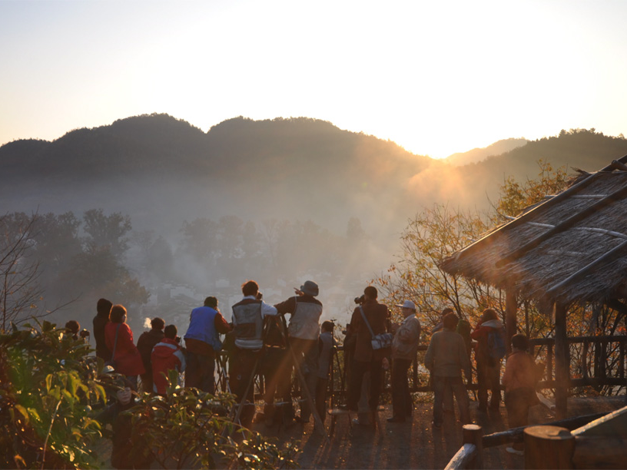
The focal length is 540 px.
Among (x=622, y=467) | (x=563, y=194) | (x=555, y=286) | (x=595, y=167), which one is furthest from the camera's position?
(x=595, y=167)

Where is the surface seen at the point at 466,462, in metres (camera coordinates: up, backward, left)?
(-1.55, -3.62, -1.04)

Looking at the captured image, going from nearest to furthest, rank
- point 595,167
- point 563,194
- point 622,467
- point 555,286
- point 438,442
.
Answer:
point 622,467 < point 555,286 < point 438,442 < point 563,194 < point 595,167

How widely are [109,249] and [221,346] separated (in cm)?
4838

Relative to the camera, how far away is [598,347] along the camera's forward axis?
9887mm

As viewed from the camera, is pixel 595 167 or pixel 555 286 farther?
pixel 595 167

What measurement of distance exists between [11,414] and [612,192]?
26.8 feet

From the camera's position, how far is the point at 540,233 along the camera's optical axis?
7.81 metres

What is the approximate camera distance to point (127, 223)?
223 feet

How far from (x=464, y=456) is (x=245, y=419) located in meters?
4.21

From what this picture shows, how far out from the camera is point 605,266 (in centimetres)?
586

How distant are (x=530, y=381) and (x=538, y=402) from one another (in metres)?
0.41

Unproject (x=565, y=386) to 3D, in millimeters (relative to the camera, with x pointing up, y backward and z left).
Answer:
(-1954, -6841, -3240)

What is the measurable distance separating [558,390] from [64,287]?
164ft

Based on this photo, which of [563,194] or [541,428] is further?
[563,194]

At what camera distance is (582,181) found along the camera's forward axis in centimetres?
892

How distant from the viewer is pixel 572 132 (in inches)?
1799

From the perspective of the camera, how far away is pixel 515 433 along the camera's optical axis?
366 cm

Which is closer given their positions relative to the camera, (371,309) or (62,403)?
(62,403)

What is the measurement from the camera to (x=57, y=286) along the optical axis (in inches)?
1980

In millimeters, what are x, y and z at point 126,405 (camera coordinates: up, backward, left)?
(-1616, -5116, 1766)

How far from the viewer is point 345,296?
7947 centimetres

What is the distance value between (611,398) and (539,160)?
29.0ft
